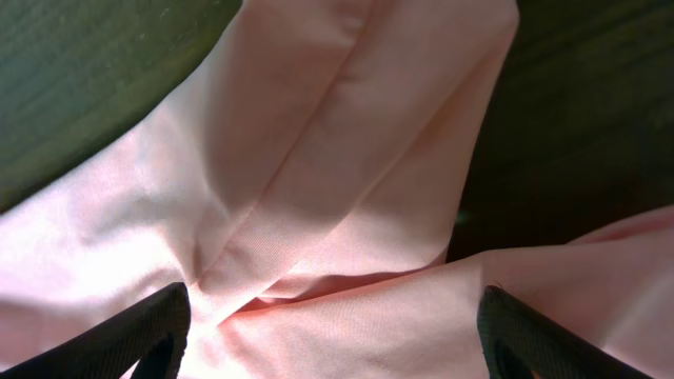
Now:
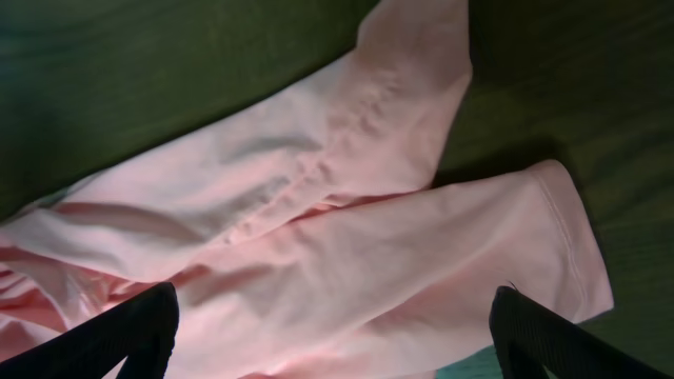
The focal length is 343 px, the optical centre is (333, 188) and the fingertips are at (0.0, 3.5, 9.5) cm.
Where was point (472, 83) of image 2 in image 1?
[518, 37]
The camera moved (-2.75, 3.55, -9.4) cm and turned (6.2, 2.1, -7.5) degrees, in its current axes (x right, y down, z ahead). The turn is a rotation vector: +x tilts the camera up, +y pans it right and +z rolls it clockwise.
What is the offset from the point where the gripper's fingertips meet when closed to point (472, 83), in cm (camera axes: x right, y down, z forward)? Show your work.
In image 1: (518, 37)
Lens distortion: small
Corrected for the turn = (518, 37) rotated by (-6.2, -2.1, 7.5) degrees = (510, 105)
Disparity in x = 510 - 472 = 38 px
Pixels from centre = 510 - 333 = 177 px
Depth = (focal length * move right - pixels from centre * move ahead) / disparity = (343 * (-2.75) - 177 * (-9.4)) / 38 = (-943.25 - (-1663.8)) / 38 = 720.55 / 38 = 19.0 cm
Right of the camera = (x - centre x) * depth / focal length = (472 - 333) * 19.0 / 343 = 7.7 cm
Down from the camera = (y - centre y) * depth / focal length = (83 - 188) * 19.0 / 343 = -5.8 cm
From the fingertips = (right, down, depth) - fingertips = (7.7, -5.8, 19.0) - (0.0, 3.5, 9.5) = (7.7, -9.3, 9.5) cm
Would closing now pinch that exact spot? no
